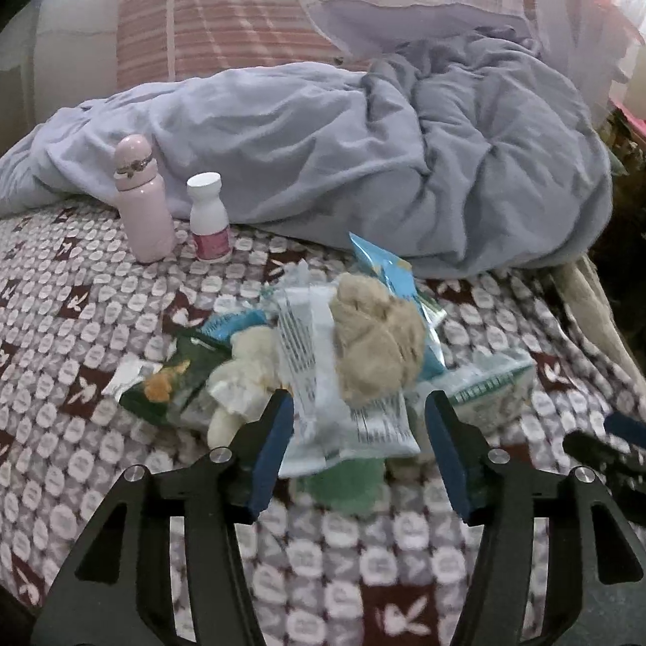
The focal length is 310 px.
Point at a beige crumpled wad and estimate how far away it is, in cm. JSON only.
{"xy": [377, 338], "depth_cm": 14.7}
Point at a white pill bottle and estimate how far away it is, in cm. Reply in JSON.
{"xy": [208, 219], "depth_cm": 30.2}
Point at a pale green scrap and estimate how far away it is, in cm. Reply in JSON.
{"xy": [348, 482], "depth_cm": 18.1}
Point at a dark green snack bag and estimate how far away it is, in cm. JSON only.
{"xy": [164, 383], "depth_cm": 17.1}
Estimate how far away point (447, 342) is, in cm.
29.5
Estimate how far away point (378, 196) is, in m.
0.29
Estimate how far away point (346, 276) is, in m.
0.16
